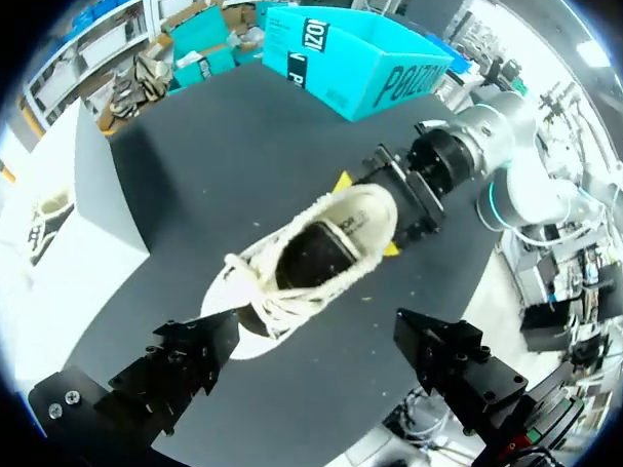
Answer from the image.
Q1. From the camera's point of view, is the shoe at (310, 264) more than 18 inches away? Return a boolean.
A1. false

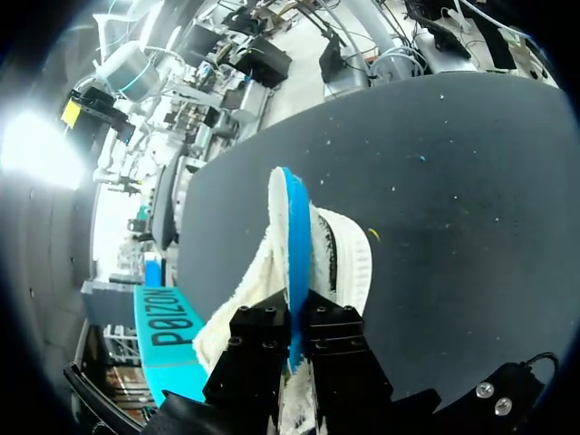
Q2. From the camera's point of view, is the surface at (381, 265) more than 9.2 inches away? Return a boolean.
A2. false

